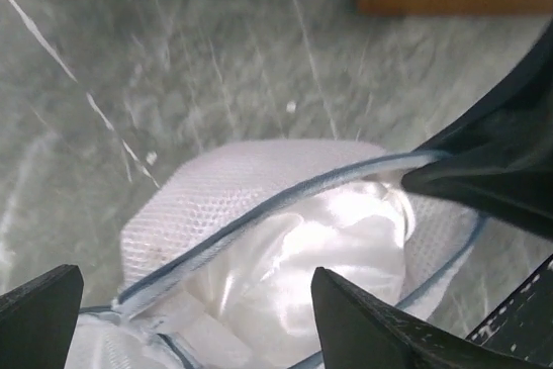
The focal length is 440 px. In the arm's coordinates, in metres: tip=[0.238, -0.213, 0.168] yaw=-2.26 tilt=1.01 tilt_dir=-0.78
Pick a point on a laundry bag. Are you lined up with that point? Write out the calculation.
Laundry bag: pixel (177, 330)
Where the gripper would land, going straight down: (184, 275)
Offset right in the picture: about -0.001 m
Offset up in the picture: about -0.028 m
Picture right, in the arm's axes = (cos(yaw), sin(yaw)) = (cos(-2.26), sin(-2.26)) = (-0.636, -0.772)
Picture up, in the arm's axes = (-sin(yaw), cos(yaw)) = (0.772, -0.636)
Move = offset right * picture right + offset up * picture up = -0.001 * (-0.636, -0.772) + (-0.028) * (0.772, -0.636) = (-0.021, 0.019) m
Goal = tip + move = (0.238, -0.213) + (-0.021, 0.019) = (0.217, -0.194) m
Length of the move = sqrt((-0.021)^2 + 0.019^2) = 0.028 m
Lined up (within 0.02 m)? 0.028 >= 0.02, so no
